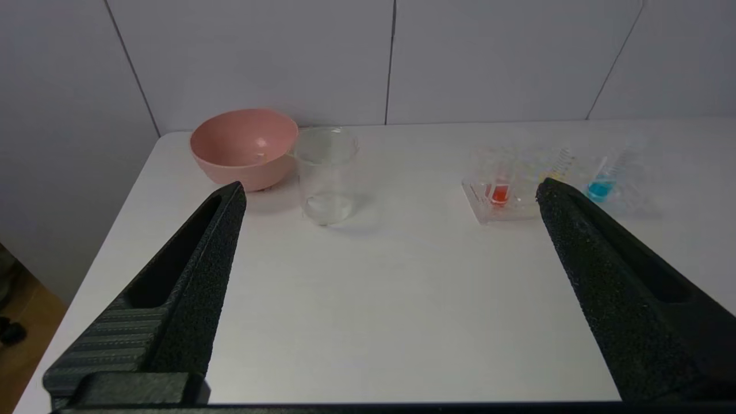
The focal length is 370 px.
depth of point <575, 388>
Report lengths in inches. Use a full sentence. The range from the camera to point <575, 388> is 13.7 inches.
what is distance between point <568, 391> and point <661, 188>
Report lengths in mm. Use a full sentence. The estimated distance from point <661, 188> to point <568, 391> is 382 millimeters.
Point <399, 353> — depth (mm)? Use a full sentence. The z-distance from the camera to point <399, 353> is 370 millimeters.
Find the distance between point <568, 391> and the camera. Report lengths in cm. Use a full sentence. The camera is separated from point <568, 391> by 34.7 centimeters.
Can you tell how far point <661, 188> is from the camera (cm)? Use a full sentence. Seen from the camera, point <661, 188> lies at a depth of 55.1 centimeters.
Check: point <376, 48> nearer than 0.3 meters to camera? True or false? False
